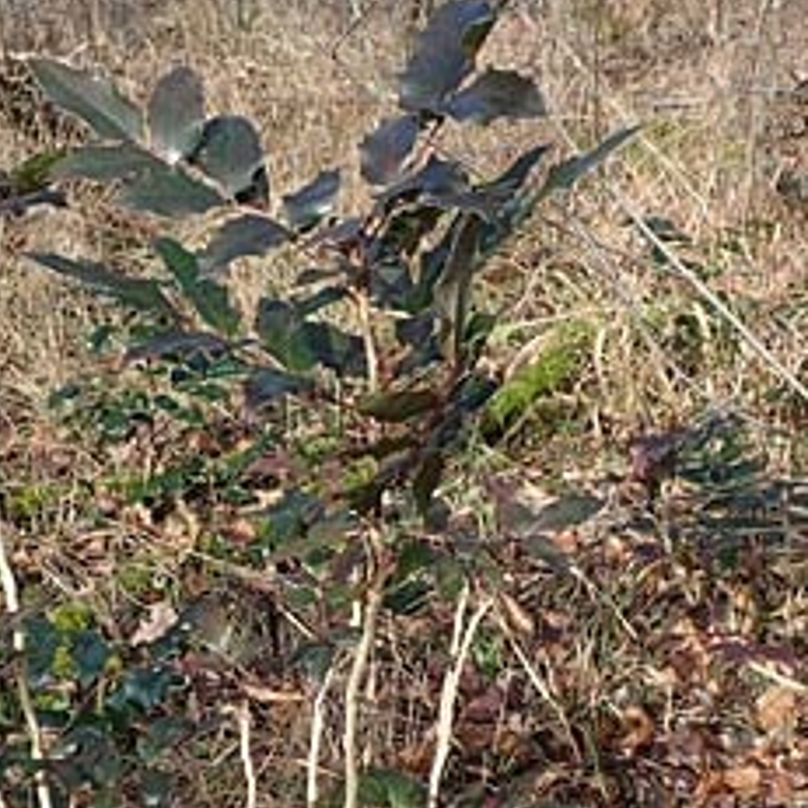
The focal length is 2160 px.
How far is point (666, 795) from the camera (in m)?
1.933
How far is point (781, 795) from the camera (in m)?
1.927
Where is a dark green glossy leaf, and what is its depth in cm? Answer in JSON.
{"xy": [110, 281], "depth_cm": 104.0}
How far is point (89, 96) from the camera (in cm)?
102.8
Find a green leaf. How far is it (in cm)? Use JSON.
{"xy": [445, 54], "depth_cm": 100.9}
